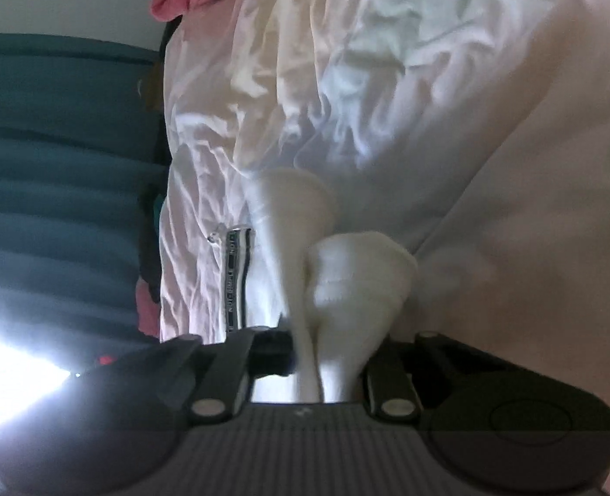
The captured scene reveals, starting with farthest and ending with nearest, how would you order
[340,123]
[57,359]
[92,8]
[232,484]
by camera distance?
1. [57,359]
2. [92,8]
3. [340,123]
4. [232,484]

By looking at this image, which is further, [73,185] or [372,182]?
[73,185]

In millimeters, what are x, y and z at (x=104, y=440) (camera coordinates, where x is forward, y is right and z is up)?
(42, -36, -35)

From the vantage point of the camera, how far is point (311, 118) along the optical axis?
0.277m

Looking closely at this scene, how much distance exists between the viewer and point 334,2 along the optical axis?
0.836 ft

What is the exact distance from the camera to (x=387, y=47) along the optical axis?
0.659ft

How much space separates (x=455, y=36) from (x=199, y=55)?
494 mm

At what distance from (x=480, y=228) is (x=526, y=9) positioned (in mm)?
135

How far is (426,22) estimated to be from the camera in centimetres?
17.1

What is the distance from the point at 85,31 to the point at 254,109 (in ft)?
5.641

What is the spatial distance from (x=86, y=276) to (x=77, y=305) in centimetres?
15.8

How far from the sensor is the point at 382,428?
5.2cm

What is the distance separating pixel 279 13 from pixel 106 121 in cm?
149.6

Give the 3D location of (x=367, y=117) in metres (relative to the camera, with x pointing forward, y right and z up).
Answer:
(0.218, 0.045, 0.094)

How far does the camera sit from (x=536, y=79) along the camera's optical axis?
0.397 ft

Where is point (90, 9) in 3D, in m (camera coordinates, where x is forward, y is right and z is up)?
(1.015, -1.082, 1.196)

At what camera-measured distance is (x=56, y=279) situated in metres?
1.277

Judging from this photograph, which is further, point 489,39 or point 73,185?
point 73,185

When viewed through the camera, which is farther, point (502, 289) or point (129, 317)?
point (129, 317)

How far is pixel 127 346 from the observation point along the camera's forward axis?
4.777 ft

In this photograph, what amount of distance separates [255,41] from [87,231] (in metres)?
1.449

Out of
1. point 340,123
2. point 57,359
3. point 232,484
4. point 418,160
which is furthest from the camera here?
point 57,359

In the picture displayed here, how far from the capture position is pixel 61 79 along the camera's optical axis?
1.205 m
